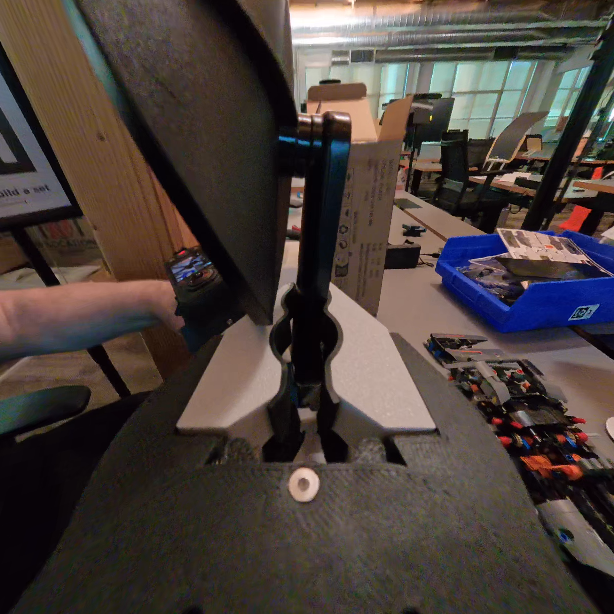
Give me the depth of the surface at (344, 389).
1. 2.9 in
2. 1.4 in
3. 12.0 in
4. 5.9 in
1. 2.9 in
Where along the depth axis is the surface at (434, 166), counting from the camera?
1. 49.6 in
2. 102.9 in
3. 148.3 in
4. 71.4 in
3. 148.3 in
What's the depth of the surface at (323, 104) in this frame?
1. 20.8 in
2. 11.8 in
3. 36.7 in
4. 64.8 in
1. 20.8 in
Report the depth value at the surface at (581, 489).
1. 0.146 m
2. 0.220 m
2. 0.220 m
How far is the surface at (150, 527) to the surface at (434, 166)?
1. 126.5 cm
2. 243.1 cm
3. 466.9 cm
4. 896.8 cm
3. 466.9 cm
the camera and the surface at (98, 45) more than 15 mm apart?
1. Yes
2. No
1. Yes
